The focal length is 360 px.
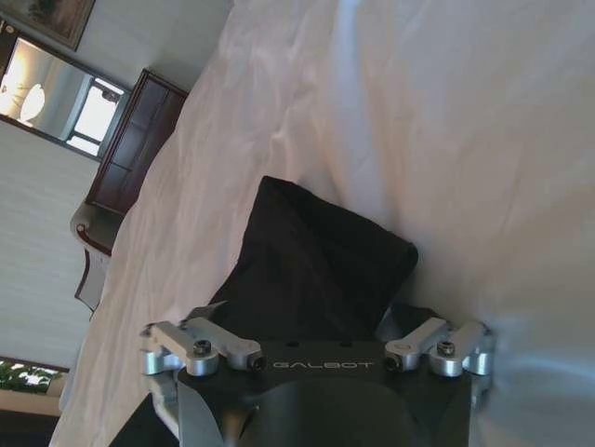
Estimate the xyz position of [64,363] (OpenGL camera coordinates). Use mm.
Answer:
(-2493, -1482, -3921)

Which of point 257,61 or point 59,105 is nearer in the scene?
point 257,61

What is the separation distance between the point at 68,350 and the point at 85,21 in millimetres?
3209

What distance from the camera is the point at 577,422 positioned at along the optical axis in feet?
0.35

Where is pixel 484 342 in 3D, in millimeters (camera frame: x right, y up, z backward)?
(69, -42, -132)

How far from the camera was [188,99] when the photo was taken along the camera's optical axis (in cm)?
131.0

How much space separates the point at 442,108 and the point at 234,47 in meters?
0.68

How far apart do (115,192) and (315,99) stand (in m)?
2.99

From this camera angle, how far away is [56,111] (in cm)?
296.7

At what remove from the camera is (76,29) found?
110.50 inches

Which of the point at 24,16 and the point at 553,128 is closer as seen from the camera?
the point at 553,128

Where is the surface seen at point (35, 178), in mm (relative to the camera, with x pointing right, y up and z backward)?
(-2246, 424, -3136)

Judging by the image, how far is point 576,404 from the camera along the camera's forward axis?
10.8 centimetres

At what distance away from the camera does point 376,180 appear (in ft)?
0.70

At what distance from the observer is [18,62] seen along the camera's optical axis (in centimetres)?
276.4

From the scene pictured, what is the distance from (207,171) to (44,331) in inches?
164.46

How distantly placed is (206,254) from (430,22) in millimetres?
301

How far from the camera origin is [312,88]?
0.33 m

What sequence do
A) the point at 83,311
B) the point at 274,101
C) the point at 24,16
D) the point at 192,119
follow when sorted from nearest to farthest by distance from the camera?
the point at 274,101
the point at 192,119
the point at 24,16
the point at 83,311

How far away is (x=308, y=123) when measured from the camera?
321 mm

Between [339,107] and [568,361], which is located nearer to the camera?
[568,361]

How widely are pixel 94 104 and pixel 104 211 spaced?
2.973 ft

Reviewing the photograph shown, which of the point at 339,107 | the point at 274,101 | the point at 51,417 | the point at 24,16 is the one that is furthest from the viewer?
the point at 51,417
